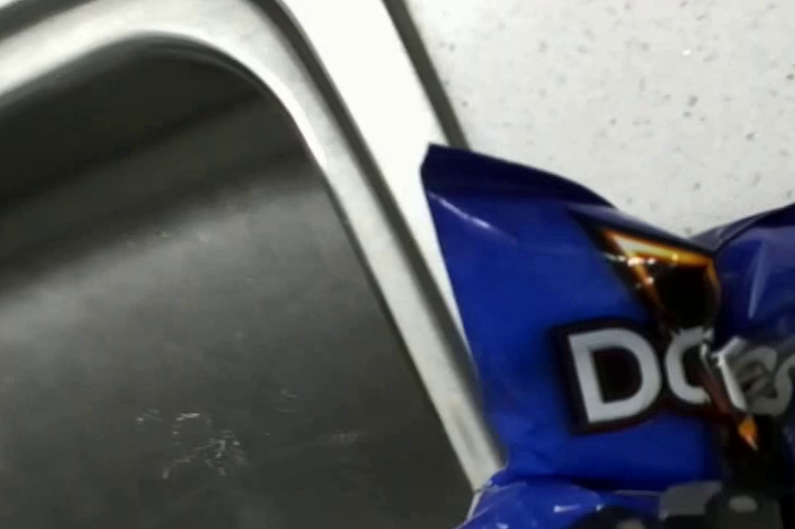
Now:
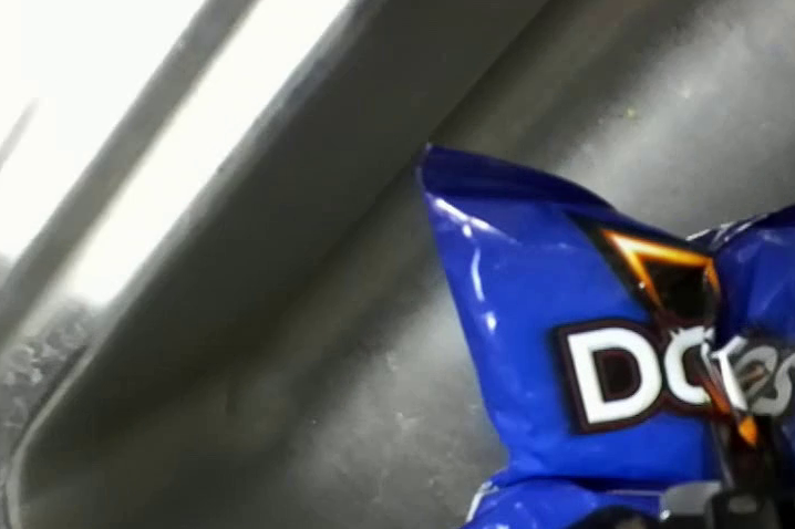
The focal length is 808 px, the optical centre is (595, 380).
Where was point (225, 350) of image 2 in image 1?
out of view
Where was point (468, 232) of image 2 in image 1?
moved
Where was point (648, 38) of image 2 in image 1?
[187, 194]
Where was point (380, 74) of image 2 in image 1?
out of view
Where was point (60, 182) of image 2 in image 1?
out of view
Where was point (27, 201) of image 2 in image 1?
out of view
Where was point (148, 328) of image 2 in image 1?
out of view
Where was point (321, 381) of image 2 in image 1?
out of view
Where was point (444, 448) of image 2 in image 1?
out of view
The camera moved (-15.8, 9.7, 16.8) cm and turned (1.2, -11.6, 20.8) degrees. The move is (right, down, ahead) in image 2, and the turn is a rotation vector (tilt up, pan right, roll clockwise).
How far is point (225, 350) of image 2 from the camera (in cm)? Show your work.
In image 1: out of view, so can't triangulate
Depth by eye ≈ 29.6 cm
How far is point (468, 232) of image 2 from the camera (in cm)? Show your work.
In image 1: it moved, so can't triangulate
Depth by eye ≈ 15.1 cm
